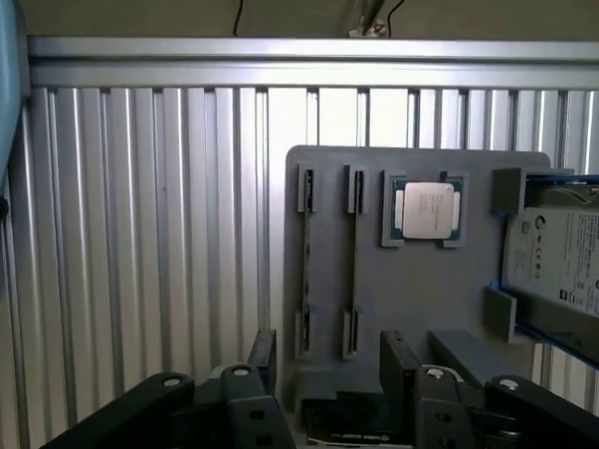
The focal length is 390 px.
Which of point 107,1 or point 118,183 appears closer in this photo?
point 118,183

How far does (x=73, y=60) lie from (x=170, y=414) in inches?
11.92

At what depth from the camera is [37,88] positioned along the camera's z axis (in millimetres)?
297

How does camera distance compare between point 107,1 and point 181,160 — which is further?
point 107,1

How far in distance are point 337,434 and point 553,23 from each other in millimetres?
1378

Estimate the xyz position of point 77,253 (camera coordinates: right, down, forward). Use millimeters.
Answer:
(-177, 23, 308)

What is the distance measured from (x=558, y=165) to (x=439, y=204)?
11.4 centimetres

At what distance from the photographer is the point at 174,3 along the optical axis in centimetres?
110.6

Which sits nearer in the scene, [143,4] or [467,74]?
[467,74]

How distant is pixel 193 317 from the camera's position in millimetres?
315

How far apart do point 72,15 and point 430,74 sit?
1192 mm

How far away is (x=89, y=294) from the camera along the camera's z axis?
1.021ft

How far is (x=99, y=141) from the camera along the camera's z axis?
303mm

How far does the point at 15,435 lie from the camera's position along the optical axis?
1.041 ft

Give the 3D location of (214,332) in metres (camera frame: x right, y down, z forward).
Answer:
(-0.069, 0.087, 0.317)

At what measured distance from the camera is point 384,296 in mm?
311

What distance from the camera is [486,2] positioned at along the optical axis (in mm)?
1153

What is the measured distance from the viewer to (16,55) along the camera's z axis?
0.26 metres

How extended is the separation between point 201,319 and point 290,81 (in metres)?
0.20

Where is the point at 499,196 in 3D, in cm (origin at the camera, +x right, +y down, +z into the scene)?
(15.2, -2.1, 29.8)

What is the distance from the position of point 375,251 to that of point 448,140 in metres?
0.10
